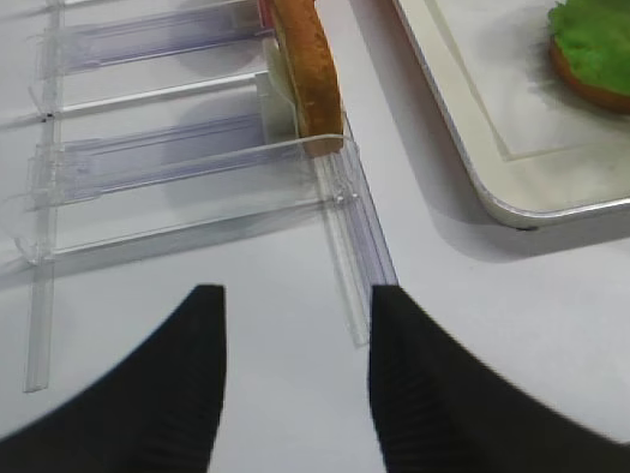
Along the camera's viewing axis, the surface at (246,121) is 40.5cm out.
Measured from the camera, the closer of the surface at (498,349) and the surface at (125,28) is the surface at (498,349).
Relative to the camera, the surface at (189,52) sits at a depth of 43.9cm.
